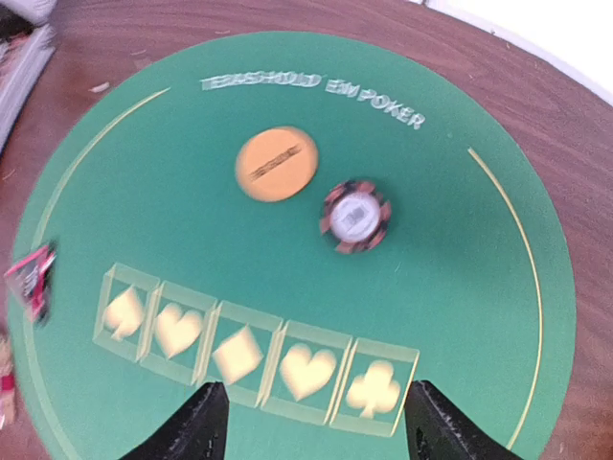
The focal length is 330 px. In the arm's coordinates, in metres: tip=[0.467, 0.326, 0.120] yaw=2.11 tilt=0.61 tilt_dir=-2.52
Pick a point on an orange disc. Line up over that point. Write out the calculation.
Orange disc: pixel (278, 162)
Going straight down, the gripper lands at: (326, 347)
Offset right in the image ≈ -0.028 m
Offset up in the image ≈ 0.118 m
Image right, in the arm's axes = (cos(yaw), sin(yaw)) = (cos(2.11), sin(2.11)) = (-0.513, 0.858)
Image up, in the arm's axes = (-sin(yaw), cos(yaw)) = (-0.858, -0.513)
Move = offset right × image right + offset up × image up = -0.028 × (-0.513, 0.858) + 0.118 × (-0.858, -0.513) = (-0.087, -0.085) m
New position = tip + move = (0.467, 0.326) + (-0.087, -0.085) = (0.380, 0.241) m
Distance to move = √((-0.087)² + (-0.085)²) = 0.122 m
Lined up before moving (within 0.02 m)? 0.122 ≥ 0.02, so no
